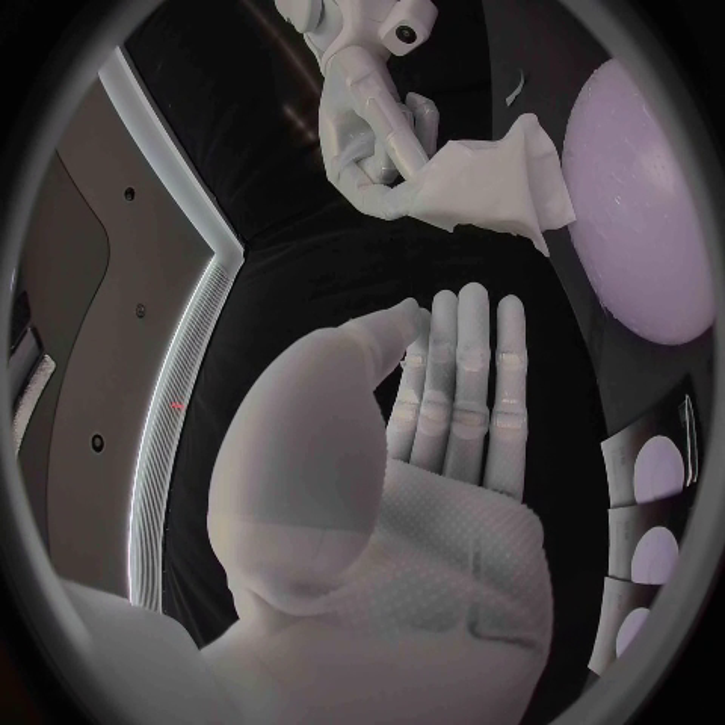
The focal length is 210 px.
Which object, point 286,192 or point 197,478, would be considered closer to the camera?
point 197,478

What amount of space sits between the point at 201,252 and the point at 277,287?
696mm

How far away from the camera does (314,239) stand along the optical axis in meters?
1.115

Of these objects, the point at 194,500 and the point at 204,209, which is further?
the point at 204,209

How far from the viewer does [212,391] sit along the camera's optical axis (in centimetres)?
100.7

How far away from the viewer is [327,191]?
1.089 m

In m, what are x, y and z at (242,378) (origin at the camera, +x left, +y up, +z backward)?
(0.629, -0.056, -0.941)

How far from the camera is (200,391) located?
3.457ft

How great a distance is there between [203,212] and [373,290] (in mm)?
1338

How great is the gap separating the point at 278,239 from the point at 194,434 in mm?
1176

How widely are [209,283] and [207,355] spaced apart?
1.402ft

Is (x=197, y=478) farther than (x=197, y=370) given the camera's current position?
No

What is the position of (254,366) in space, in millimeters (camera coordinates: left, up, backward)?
(552, -6, -938)

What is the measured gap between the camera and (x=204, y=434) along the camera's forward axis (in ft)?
2.982

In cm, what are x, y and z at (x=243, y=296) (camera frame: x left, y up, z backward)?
(82.0, 36.9, -122.0)

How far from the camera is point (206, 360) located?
115.0 cm

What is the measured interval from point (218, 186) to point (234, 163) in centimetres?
23.5

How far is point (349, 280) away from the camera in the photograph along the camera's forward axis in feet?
2.900

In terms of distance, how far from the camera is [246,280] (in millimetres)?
1292

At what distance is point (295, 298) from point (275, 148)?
0.768 m

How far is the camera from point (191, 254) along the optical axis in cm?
100.8
